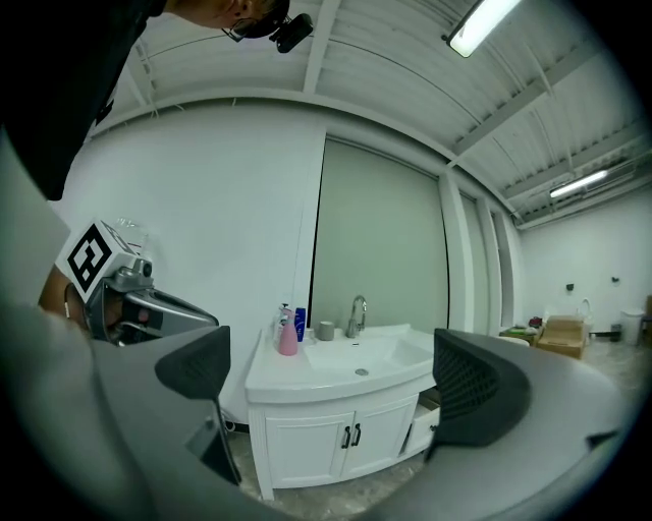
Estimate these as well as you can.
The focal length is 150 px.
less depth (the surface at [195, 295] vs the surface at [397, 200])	The surface at [195, 295].
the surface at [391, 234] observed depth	1.29 metres.
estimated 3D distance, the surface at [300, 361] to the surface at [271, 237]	0.68 metres.
